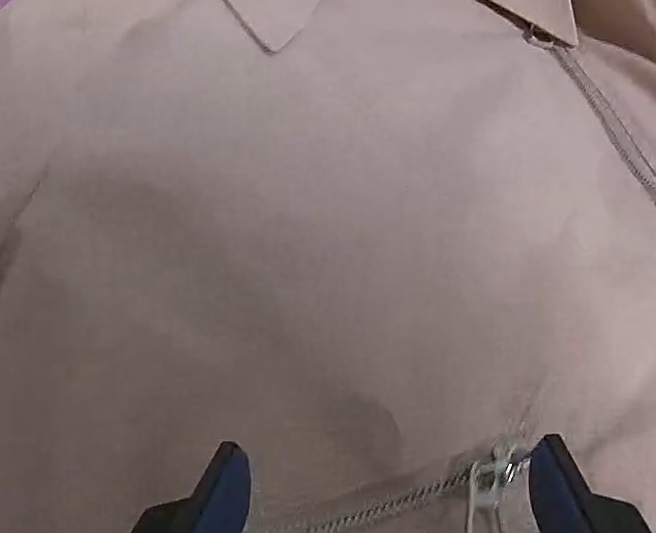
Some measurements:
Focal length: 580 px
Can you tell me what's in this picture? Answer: It's a close-up of a pinkish-beige jacket with a pointed collar and metal zips, with two dark gripper fingertips at the bottom edge.
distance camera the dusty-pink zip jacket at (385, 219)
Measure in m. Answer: About 0.20 m
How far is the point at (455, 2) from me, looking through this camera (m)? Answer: About 0.30 m
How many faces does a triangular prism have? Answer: A triangular prism has five faces.
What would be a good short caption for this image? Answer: Gripper over a zipped jacket
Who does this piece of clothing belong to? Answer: The photo can't tell me that.
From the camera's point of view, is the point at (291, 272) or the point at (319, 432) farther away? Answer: The point at (291, 272)
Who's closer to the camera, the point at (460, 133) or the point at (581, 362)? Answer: The point at (581, 362)
